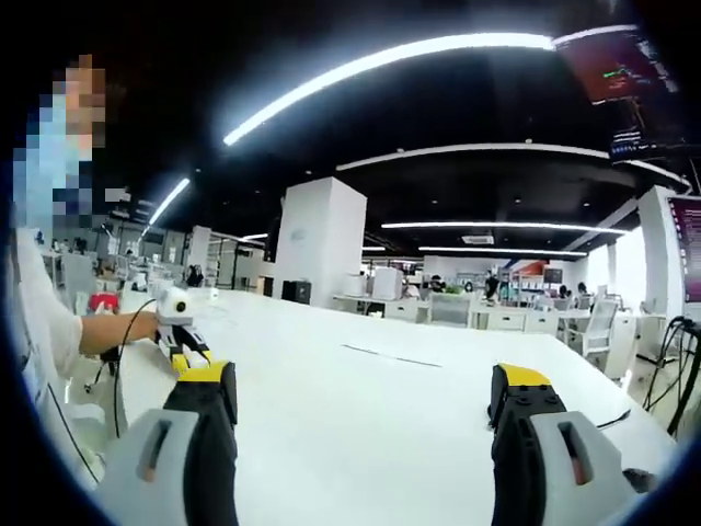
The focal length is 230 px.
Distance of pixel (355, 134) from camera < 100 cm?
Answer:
No
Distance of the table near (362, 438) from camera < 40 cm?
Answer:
Yes
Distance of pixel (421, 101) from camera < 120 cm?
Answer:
No
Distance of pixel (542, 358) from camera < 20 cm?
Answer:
No
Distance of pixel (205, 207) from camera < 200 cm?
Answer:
No
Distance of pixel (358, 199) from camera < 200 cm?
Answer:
No
